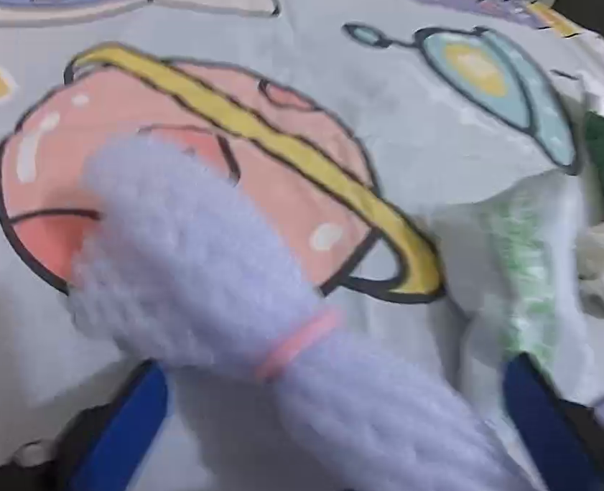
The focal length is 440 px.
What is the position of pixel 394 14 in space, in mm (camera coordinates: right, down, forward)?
(66, -170, 289)

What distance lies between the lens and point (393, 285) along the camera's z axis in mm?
154

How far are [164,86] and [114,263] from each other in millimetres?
110

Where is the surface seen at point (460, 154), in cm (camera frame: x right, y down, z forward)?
(7.9, -4.6, 20.8)

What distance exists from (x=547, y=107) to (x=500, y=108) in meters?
0.06

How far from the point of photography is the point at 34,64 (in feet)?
0.61

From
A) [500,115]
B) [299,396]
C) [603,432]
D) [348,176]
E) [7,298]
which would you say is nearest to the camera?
[603,432]

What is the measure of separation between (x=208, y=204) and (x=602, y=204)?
23.1cm

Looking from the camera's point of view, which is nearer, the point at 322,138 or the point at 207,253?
the point at 207,253

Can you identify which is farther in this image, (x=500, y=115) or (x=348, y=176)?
(x=500, y=115)

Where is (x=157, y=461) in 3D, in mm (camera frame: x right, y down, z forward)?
(-40, 59, 106)

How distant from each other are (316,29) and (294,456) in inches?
9.30

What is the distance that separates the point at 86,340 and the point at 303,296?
0.226ft

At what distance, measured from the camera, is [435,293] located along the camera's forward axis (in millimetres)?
155

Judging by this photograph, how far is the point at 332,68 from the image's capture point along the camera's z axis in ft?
0.75

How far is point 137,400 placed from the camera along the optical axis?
91 mm

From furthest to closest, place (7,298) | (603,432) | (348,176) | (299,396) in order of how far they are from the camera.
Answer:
(348,176), (7,298), (299,396), (603,432)

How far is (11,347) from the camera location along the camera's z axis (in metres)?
0.11

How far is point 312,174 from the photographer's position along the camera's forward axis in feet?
0.58

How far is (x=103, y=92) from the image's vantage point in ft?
0.60

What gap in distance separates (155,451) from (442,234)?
119mm

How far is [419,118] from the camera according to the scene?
21.8 centimetres

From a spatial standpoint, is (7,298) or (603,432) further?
(7,298)
